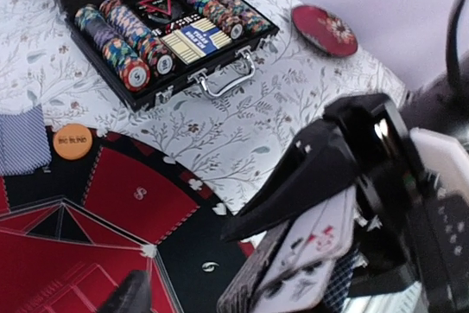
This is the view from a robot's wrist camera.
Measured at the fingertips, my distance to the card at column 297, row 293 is 3 cm.
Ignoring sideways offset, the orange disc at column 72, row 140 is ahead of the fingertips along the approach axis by 23 cm.
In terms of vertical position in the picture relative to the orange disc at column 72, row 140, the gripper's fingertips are further down.
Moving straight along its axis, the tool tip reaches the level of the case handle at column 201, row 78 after 33 cm.
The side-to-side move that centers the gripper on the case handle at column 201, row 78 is 2 cm to the left.
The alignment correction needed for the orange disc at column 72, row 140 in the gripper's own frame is 17 cm to the left and 6 cm down.
